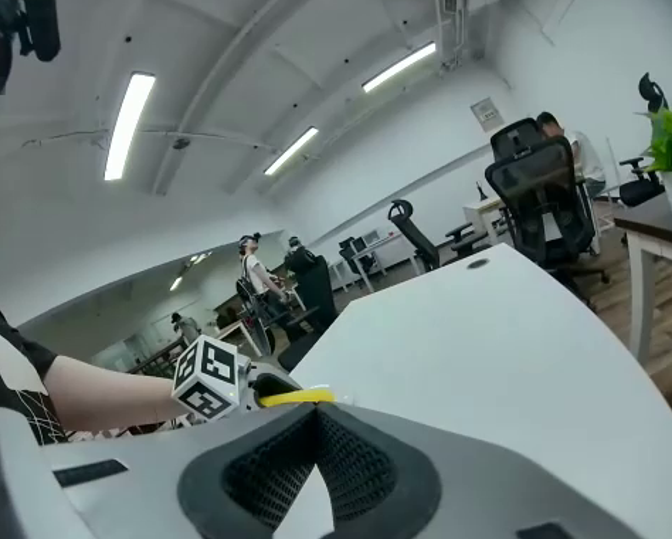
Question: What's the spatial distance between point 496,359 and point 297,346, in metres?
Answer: 1.59

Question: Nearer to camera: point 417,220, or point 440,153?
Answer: point 440,153

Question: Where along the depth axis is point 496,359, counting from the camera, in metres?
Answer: 0.24

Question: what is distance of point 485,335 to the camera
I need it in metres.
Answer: 0.29

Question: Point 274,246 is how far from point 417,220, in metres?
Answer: 3.64

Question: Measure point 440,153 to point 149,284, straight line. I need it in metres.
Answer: 6.94

